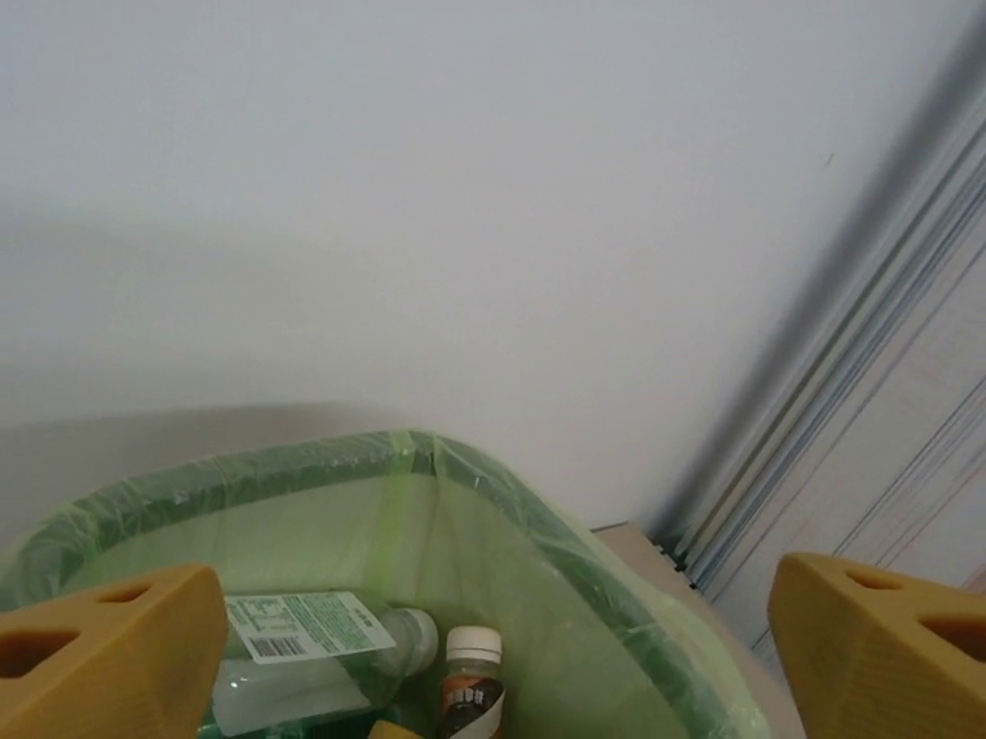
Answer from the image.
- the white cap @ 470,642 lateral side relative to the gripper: left
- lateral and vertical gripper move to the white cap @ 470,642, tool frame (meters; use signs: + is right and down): [-0.011, 0.219]
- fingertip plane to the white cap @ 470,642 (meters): 0.167
